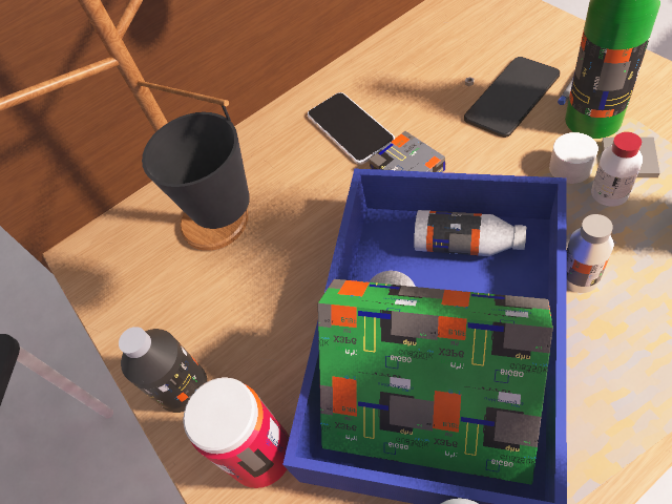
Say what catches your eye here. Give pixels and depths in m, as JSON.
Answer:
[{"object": "bottle", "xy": [589, 253], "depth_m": 0.639}, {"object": "phone", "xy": [350, 127], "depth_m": 0.907}, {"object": "cylinder", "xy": [573, 156], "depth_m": 0.763}, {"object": "jar", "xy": [236, 432], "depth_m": 0.525}]

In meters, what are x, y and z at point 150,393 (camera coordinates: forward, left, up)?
(0.649, 0.206, -0.157)

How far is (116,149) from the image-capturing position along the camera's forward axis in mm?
851

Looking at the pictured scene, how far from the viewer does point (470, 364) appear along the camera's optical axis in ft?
1.757

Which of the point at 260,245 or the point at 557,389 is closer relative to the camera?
the point at 557,389

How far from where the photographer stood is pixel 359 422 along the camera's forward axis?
59.0 cm

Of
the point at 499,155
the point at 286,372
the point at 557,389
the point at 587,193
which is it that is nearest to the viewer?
the point at 557,389

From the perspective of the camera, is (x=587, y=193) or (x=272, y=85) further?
(x=272, y=85)

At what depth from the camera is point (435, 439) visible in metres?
0.574

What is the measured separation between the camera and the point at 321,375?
0.582 metres

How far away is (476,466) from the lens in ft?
1.878

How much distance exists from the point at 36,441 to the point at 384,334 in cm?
145.5

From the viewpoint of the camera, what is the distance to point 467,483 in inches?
23.83

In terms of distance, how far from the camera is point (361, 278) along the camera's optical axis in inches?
29.92

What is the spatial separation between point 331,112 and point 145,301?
0.406 meters

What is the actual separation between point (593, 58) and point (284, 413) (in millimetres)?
571

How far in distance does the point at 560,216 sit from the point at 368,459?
1.140 feet

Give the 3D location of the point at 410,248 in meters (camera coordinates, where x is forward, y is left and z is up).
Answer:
(0.773, -0.097, 0.005)
